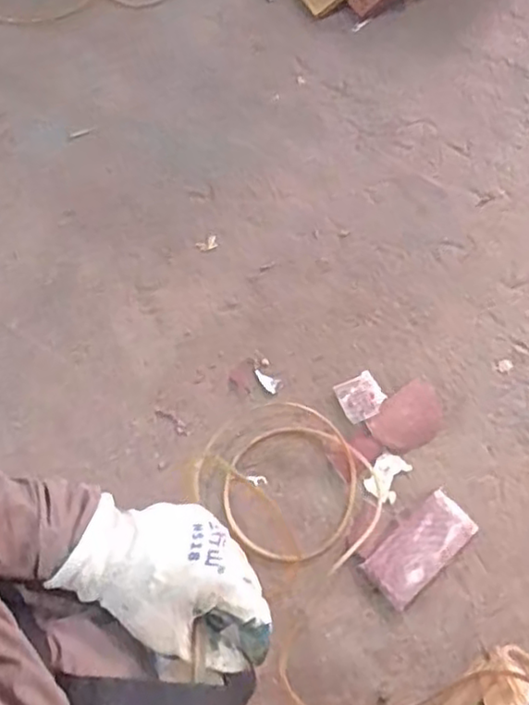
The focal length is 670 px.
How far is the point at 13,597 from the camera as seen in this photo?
1.425ft

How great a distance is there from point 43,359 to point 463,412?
2.878ft

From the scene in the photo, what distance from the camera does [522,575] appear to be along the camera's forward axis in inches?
50.01

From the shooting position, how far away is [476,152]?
1.540m

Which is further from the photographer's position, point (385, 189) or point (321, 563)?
point (385, 189)

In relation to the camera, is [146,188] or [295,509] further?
[146,188]

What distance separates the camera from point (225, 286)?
1.451m

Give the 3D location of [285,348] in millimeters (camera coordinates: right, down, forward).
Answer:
(43, -9, 1399)

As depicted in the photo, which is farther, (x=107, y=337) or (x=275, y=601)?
(x=107, y=337)

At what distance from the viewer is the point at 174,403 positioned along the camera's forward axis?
1375 millimetres

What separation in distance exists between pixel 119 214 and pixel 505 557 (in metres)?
1.078

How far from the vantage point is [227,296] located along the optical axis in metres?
1.446

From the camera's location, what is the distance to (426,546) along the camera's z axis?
49.73 inches

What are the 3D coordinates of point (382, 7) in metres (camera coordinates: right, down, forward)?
(0.299, -0.873, 1.643)

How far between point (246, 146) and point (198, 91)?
216 millimetres

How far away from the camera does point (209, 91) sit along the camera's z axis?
1651 mm

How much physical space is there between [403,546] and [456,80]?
3.554 feet

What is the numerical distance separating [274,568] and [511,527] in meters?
0.458

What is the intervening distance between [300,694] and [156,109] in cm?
131.5

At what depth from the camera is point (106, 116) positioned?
5.297ft

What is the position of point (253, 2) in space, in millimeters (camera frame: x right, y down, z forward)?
(-28, -911, 1685)
